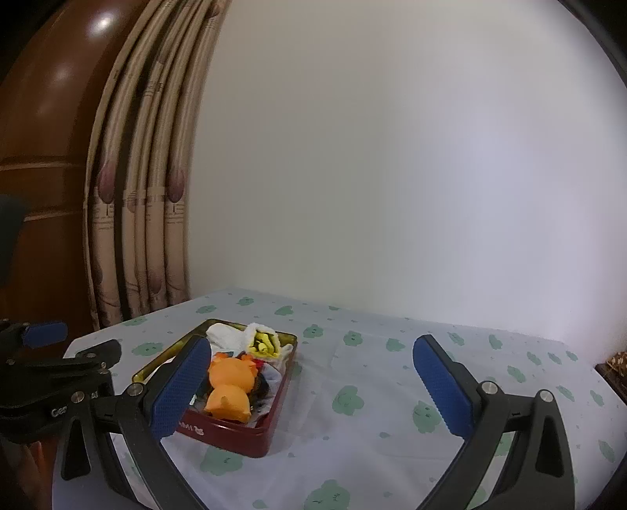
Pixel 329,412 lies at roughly 29.3 cm from the camera.
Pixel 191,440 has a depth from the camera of 19.8 cm.
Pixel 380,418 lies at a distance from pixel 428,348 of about 26.2 cm.
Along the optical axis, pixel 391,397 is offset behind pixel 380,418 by 4.6 cm.
